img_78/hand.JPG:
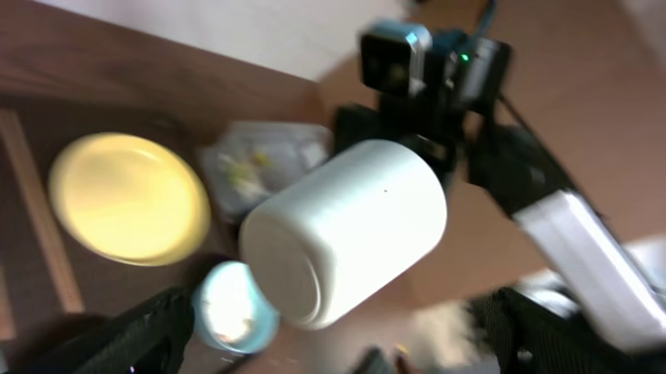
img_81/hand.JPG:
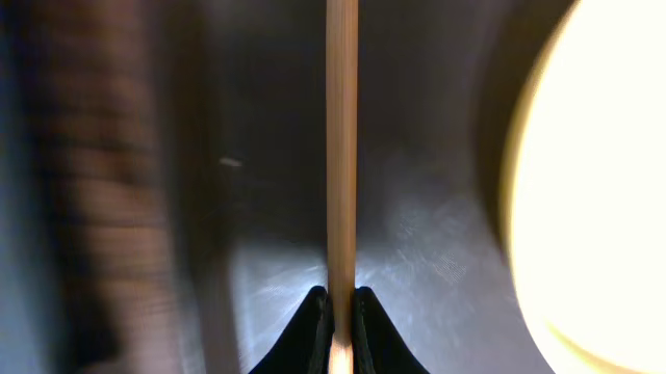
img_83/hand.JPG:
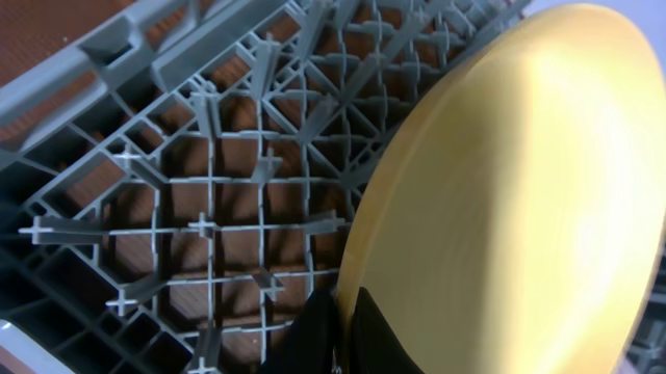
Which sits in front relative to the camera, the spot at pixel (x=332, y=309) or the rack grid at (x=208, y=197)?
the spot at pixel (x=332, y=309)
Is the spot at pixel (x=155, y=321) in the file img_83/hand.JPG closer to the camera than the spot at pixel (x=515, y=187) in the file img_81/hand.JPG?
no
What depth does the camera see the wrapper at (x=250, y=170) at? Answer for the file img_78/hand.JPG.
581 millimetres
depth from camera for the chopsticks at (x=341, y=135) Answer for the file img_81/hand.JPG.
109 millimetres
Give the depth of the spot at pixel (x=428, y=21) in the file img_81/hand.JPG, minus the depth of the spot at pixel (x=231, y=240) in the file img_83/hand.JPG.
-169 millimetres
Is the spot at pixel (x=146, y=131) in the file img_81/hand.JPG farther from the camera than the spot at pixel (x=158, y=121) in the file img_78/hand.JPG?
no
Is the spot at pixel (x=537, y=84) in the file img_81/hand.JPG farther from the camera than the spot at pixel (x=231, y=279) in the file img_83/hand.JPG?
no
